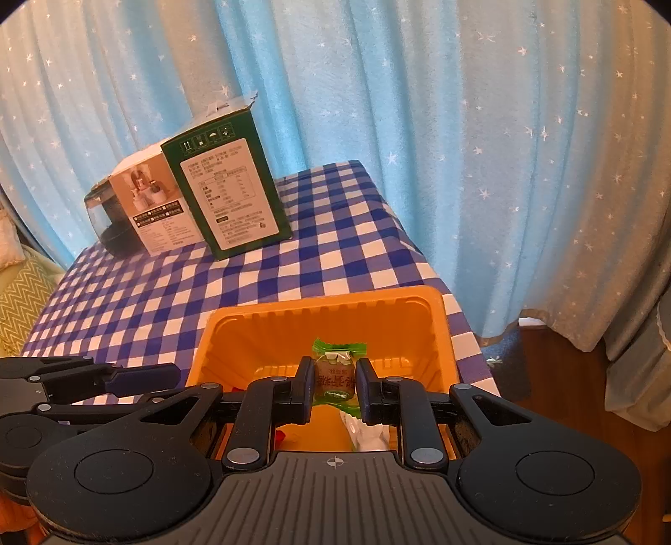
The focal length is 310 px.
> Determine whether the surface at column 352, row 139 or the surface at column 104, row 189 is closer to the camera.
The surface at column 104, row 189
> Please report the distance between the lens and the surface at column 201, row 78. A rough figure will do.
Approx. 486 mm
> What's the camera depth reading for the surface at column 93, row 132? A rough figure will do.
Approx. 643 mm
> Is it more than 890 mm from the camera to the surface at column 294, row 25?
No
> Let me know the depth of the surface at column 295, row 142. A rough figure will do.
Approx. 658 mm
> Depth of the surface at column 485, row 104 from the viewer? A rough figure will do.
Approx. 513 mm
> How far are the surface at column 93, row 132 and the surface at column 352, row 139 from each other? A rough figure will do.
Approx. 774 mm
